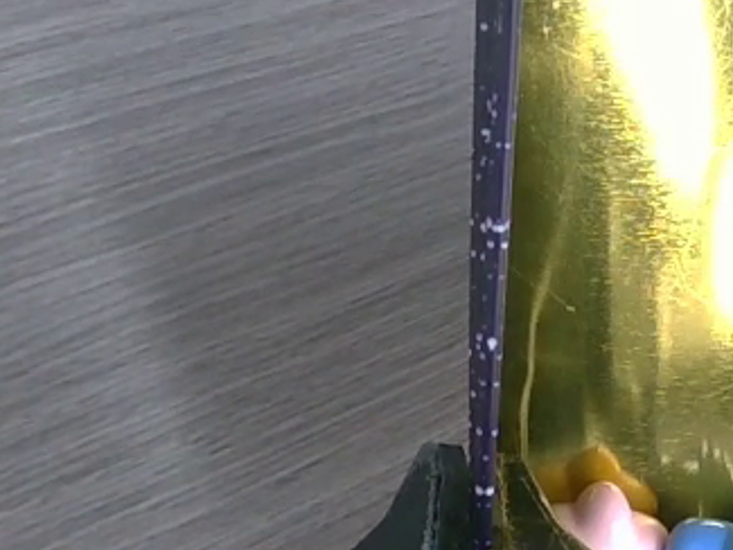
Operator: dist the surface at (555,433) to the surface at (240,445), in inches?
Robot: 4.6 inches.
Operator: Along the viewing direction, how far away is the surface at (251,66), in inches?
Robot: 10.8 inches.
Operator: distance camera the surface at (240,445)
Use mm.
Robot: 243 millimetres.
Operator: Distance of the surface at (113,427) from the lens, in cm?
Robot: 23.9 centimetres.
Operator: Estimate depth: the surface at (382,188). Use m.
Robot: 0.272 metres.
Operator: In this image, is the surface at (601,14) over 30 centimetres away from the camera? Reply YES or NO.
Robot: NO.
